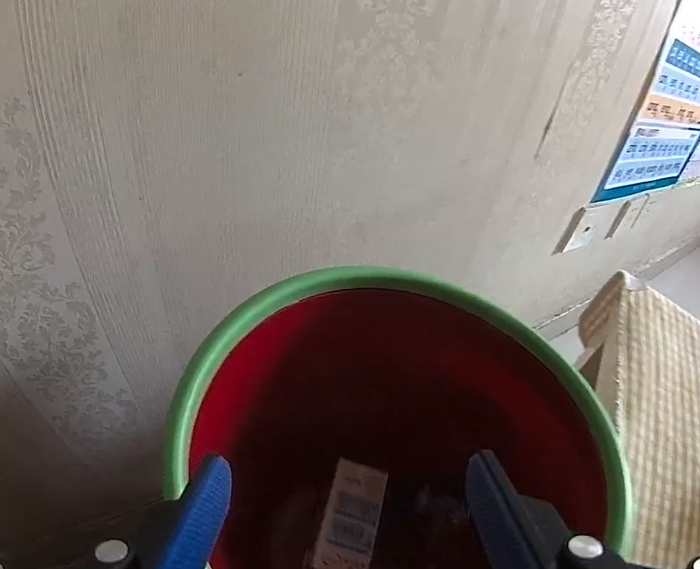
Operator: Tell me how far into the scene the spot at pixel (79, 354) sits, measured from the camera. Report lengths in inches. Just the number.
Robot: 11.6
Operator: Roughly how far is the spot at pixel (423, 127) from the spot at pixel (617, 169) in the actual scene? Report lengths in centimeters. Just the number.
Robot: 40.6
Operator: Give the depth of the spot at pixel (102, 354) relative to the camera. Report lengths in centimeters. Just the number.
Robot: 30.9
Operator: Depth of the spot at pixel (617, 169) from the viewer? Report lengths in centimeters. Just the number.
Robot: 56.5
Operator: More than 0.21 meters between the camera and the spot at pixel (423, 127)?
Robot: yep
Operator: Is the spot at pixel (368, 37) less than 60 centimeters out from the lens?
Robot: yep
